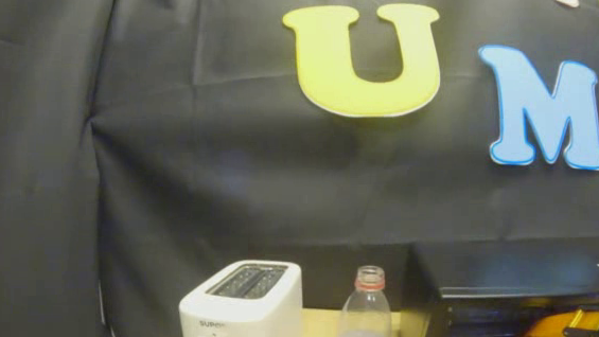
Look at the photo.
Can you measure the spot at pixel column 24, row 48 to the white toaster at column 241, row 330, in cm? A rough figure will do.

82

Estimate how far from the lens the white toaster at column 241, row 330 is. Use cm. A rough figure will do.

35

How big is the depth gap between the spot at pixel column 258, row 170 and the spot at pixel column 456, row 270, in cm? A rough figure will do.

34

Need the farther of the oven at column 498, row 314 and the spot at pixel column 20, row 334 from the camera.

spot at pixel column 20, row 334

Please tell me whether the spot at pixel column 535, row 134 or the spot at pixel column 247, row 288 is farther from the camera.

spot at pixel column 535, row 134

Along the viewing direction, how far away is the spot at pixel column 29, row 30, in cm? A rough figure will do.

56

If you stretched a string from the oven at column 498, row 314 straight to the spot at pixel column 535, row 134, how long would it be, in cm? A rough figure will do.

55

